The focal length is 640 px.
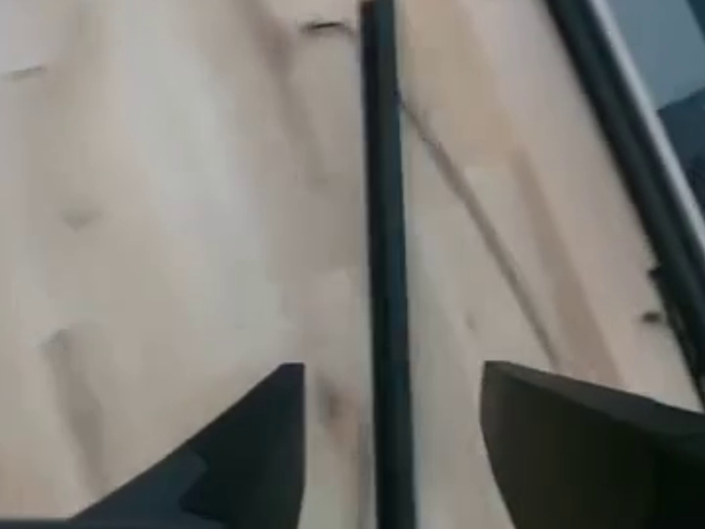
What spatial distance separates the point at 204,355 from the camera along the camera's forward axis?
0.35 m

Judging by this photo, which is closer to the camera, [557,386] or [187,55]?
[557,386]

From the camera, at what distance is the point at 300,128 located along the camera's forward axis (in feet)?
1.26

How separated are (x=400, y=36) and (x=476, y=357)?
20.6 centimetres

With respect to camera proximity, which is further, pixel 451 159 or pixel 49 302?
pixel 451 159

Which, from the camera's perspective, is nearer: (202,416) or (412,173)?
(202,416)

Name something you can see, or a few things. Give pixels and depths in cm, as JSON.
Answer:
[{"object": "bar", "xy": [382, 316], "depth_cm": 36.8}]

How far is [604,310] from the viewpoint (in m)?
0.39

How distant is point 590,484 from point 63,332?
32.6cm

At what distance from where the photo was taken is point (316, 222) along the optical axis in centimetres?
37.4

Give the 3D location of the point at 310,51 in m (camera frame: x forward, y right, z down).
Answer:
(0.394, -0.026, -0.132)

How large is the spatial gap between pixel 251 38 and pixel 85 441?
0.836 ft

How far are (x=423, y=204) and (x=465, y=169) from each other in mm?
35

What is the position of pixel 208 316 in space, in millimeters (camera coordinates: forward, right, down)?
(354, -81, 29)

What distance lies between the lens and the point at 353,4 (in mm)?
404

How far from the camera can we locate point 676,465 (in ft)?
0.22

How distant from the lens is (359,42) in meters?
0.40

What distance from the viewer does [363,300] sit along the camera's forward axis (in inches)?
14.52
